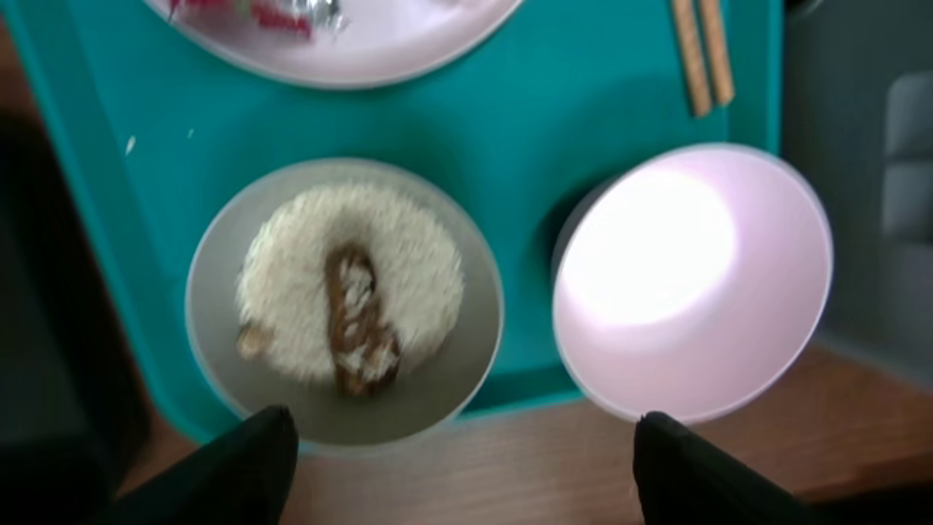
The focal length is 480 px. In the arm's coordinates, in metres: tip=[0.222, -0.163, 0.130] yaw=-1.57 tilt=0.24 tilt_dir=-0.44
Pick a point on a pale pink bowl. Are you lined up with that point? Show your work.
Pale pink bowl: pixel (694, 254)
Where the gripper would land: (437, 272)
Offset right in the image ≈ 0.126 m
Offset up in the image ≈ 0.007 m
Image right, in the arm's axes = (cos(yaw), sin(yaw)) = (cos(-1.57), sin(-1.57)) = (0.001, -1.000)
Image up, in the arm's axes = (-sin(yaw), cos(yaw)) = (1.000, 0.001)
Move = offset right × image right + offset up × image up = 0.126 × (0.001, -1.000) + 0.007 × (1.000, 0.001) = (0.007, -0.126) m
Target = tip + move = (0.222, -0.163) + (0.007, -0.126) = (0.229, -0.289) m
Length of the move = √(0.007² + (-0.126)²) = 0.126 m
Lined up (within 0.02 m)? 0.126 ≥ 0.02, so no
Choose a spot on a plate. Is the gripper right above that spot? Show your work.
Plate: pixel (403, 37)
Where the gripper would land: (437, 272)
Offset right in the image ≈ -0.013 m
Offset up in the image ≈ 0.100 m
Image right, in the arm's axes = (cos(yaw), sin(yaw)) = (cos(-1.57), sin(-1.57)) = (0.001, -1.000)
Image up, in the arm's axes = (-sin(yaw), cos(yaw)) = (1.000, 0.001)
Move = offset right × image right + offset up × image up = -0.013 × (0.001, -1.000) + 0.100 × (1.000, 0.001) = (0.100, 0.013) m
Target = tip + move = (0.222, -0.163) + (0.100, 0.013) = (0.322, -0.150) m
Length of the move = √(0.100² + 0.013²) = 0.101 m
Lined up (within 0.02 m)? 0.101 ≥ 0.02, so no
